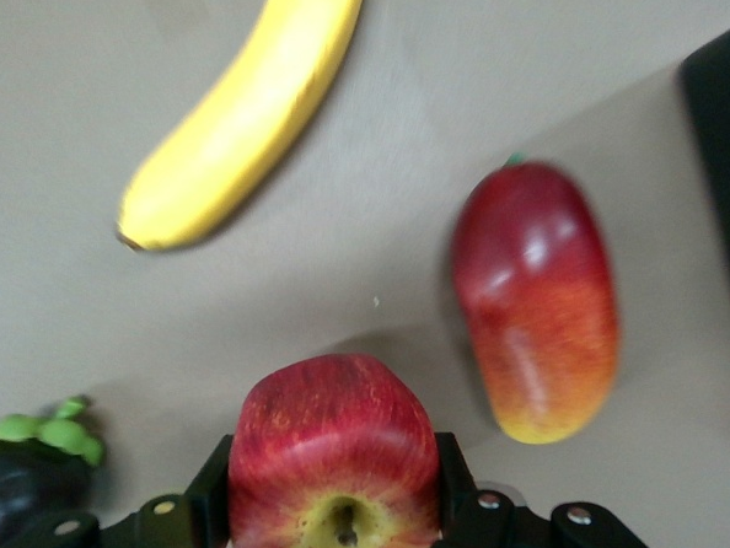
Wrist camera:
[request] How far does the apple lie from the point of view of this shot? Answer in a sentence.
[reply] It's roughly 5.1 inches from the lens.
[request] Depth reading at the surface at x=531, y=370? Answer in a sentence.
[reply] The depth is 7.4 inches.
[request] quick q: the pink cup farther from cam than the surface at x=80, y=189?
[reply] I don't see the pink cup anywhere in the frame.
